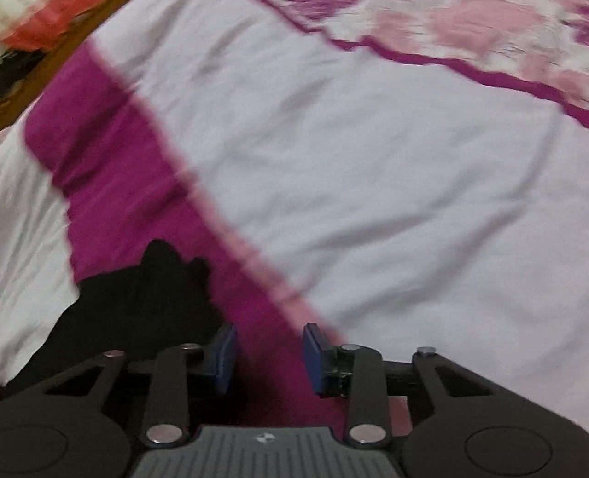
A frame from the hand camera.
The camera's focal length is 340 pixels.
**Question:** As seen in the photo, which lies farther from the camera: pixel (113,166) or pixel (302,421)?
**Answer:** Pixel (113,166)

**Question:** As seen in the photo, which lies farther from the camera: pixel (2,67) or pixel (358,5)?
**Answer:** Pixel (2,67)

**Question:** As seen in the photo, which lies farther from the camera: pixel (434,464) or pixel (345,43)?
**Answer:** Pixel (345,43)

